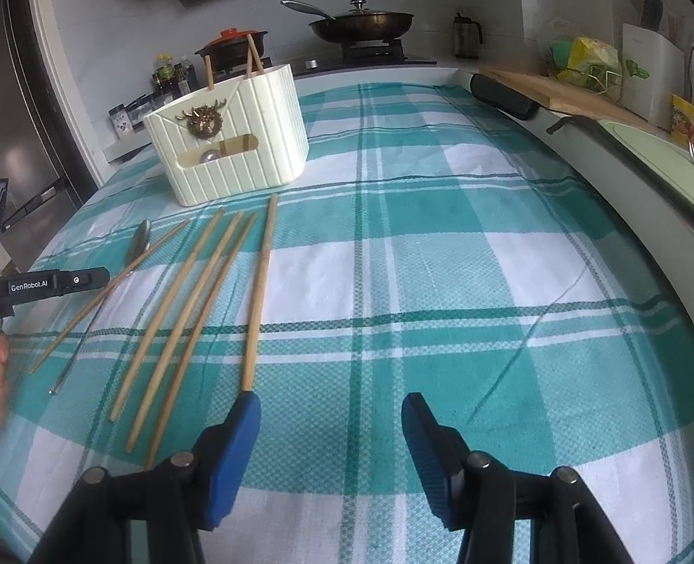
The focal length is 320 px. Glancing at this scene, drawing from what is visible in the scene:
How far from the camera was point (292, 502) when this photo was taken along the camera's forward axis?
0.366ft

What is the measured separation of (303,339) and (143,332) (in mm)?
128

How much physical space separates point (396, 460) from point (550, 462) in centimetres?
7.5

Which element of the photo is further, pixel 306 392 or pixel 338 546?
pixel 306 392

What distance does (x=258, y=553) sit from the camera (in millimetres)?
93

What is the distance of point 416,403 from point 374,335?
0.08 m

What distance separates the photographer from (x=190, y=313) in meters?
0.20

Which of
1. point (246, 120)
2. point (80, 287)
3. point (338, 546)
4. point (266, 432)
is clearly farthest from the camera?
point (246, 120)

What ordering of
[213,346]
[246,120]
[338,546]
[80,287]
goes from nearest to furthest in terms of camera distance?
[338,546], [213,346], [80,287], [246,120]

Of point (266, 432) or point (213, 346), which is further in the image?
point (213, 346)

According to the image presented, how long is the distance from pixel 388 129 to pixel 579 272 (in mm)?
331

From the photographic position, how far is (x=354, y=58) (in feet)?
2.56

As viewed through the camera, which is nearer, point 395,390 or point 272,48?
point 395,390

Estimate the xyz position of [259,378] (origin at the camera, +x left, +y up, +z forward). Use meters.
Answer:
(0.048, -0.052, 0.162)

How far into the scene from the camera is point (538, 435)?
4.60 inches

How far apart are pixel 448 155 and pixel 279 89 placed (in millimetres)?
197

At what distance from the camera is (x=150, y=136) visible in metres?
0.27

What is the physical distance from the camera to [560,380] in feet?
0.44

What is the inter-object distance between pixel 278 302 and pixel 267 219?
10.0 centimetres

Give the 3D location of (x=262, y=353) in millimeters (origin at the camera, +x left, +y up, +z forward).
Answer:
(49, -41, 175)

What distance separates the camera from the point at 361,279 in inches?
8.12

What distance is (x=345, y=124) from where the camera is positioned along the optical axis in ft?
1.51

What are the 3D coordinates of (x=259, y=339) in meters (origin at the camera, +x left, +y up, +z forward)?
(0.052, -0.034, 0.182)
